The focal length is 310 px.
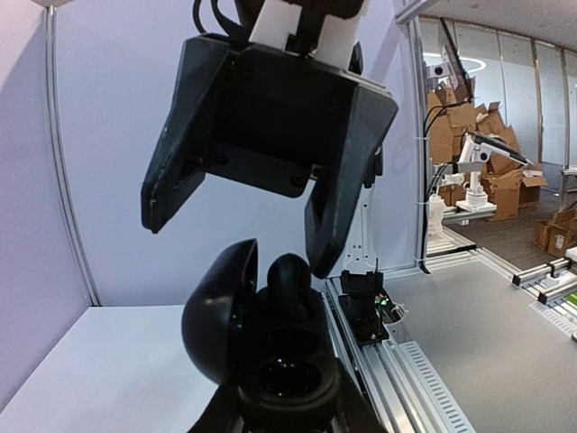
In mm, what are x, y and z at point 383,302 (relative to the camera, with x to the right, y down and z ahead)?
(238, 221, 701)

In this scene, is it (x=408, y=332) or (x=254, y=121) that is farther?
(x=408, y=332)

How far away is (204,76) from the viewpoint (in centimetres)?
10.3

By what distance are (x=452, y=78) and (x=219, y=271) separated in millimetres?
858

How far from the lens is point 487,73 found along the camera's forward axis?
360.4cm

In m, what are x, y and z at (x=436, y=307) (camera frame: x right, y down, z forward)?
(0.363, 0.230, 0.656)

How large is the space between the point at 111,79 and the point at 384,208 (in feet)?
2.77

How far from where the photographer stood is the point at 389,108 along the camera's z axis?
0.12 meters

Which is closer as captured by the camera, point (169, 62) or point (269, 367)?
point (269, 367)

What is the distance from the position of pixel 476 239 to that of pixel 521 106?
271.1cm

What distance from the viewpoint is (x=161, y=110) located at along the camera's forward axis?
2.381 ft

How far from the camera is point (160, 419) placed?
1.348ft

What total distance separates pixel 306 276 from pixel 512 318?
0.71 m

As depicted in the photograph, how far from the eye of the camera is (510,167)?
3.41 m

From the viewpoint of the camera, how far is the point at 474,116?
3.48 meters

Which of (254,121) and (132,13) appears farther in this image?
(132,13)

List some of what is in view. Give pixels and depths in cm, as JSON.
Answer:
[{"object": "case", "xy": [287, 361], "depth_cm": 6.9}, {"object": "black earbud", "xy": [290, 274], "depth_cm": 9.9}]

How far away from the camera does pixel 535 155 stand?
12.693 feet
